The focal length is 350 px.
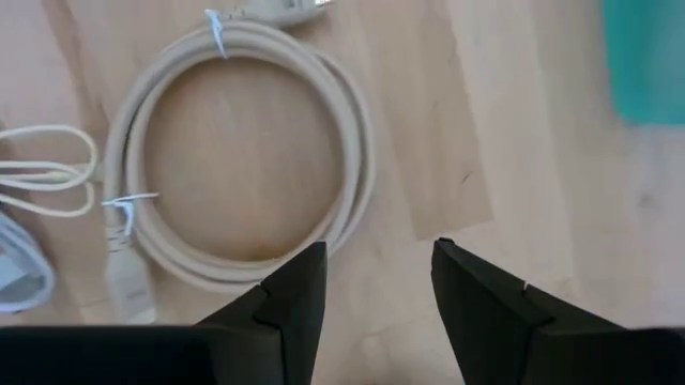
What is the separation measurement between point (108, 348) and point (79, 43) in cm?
19.4

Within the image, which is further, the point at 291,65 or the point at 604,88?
the point at 604,88

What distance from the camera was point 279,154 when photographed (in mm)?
185

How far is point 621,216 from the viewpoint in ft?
0.693

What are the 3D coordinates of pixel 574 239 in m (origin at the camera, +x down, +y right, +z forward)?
(0.027, 0.140, 0.209)

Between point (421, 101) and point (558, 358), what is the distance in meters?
0.159

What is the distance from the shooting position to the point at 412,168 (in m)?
0.194

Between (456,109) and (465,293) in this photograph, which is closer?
(465,293)

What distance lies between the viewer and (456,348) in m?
0.087

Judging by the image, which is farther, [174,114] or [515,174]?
[515,174]

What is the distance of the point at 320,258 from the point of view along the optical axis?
91mm

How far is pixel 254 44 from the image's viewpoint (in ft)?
0.517

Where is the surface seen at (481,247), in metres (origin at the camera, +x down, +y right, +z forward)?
(0.031, 0.081, 0.204)

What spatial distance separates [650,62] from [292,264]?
235mm

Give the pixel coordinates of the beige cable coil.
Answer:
[241, 170]

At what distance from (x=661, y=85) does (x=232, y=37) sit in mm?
235

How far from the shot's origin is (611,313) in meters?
0.218

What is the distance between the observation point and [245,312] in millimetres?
61
